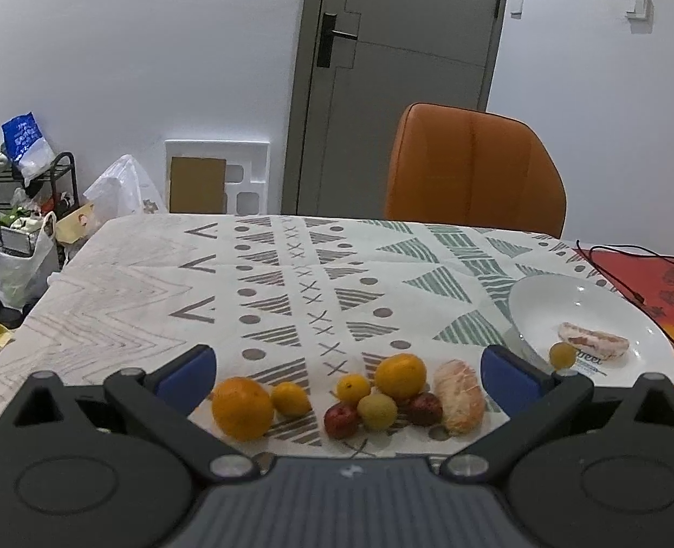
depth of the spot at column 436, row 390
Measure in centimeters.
30.4 centimeters.
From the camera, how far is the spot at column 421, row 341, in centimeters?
35.3 centimeters.
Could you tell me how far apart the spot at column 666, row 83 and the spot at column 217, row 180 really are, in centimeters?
166.6 centimeters.
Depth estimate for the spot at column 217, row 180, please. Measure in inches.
64.1 inches.
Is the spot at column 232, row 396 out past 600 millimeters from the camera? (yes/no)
No.
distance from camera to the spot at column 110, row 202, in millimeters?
1417 millimeters.
